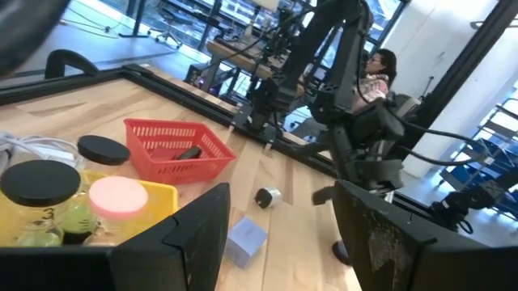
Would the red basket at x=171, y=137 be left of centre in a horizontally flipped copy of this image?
No
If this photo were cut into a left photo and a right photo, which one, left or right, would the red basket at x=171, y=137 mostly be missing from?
Right
